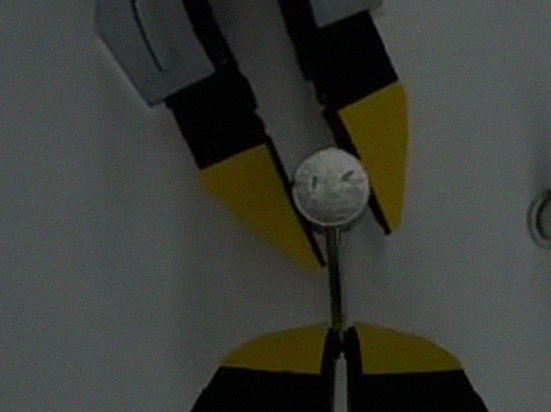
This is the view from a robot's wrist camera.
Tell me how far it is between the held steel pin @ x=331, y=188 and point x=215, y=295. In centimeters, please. My estimate is 8.5 cm.
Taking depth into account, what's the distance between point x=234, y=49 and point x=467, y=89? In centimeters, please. Looks like 10.1 cm.
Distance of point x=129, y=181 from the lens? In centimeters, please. I'd estimate 18.4 cm.
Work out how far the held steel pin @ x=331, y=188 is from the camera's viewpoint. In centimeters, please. It's about 11.2 cm away.
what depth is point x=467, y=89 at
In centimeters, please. Its depth is about 16.8 cm.
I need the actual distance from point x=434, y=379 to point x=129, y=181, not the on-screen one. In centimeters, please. Close to 14.5 cm.
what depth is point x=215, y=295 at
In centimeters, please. Maybe 17.6 cm.
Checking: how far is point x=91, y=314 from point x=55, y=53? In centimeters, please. Close to 12.5 cm.
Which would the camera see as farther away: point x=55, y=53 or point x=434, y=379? I think point x=55, y=53.
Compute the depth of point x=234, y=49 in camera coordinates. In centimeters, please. I'd say 18.2 cm.
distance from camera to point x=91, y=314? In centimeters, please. Looks like 18.3 cm.
